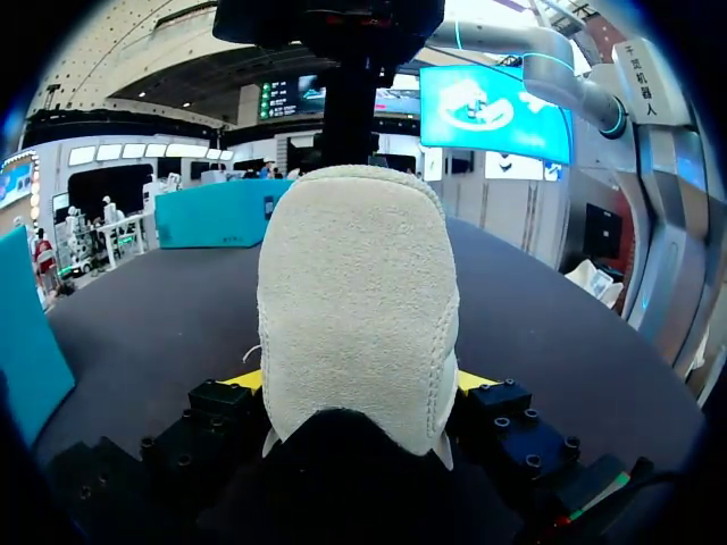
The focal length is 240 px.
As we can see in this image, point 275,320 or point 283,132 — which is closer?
point 275,320

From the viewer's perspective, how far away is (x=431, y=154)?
504.9 cm

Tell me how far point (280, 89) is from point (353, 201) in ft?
21.71

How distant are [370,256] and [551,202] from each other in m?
3.74

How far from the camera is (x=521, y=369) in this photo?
0.494 feet

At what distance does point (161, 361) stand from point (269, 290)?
0.17 meters

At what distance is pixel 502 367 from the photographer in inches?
6.14

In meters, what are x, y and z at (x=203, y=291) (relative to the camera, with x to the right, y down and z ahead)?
(-0.201, 0.017, 0.259)

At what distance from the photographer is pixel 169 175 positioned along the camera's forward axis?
13.614 ft

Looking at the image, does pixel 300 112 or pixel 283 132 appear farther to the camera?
pixel 283 132

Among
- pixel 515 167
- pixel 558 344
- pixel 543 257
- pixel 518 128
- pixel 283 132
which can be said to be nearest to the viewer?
pixel 558 344

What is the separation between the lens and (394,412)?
0.184ft

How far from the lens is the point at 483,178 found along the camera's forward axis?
409.8cm

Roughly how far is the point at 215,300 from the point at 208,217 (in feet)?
0.95

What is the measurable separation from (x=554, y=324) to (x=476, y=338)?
0.395ft

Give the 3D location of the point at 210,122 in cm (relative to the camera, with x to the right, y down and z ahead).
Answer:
(-433.3, -449.4, 479.7)

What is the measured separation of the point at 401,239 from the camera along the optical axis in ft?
0.20

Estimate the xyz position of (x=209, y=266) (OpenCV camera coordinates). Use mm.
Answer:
(-255, -20, 346)

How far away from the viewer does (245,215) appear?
42.7 cm

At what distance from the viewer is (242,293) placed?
0.856ft

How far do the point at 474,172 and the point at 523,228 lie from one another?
1879 mm

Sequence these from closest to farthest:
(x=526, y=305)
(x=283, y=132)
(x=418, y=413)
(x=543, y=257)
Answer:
(x=418, y=413), (x=526, y=305), (x=543, y=257), (x=283, y=132)

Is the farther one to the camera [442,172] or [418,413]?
[442,172]
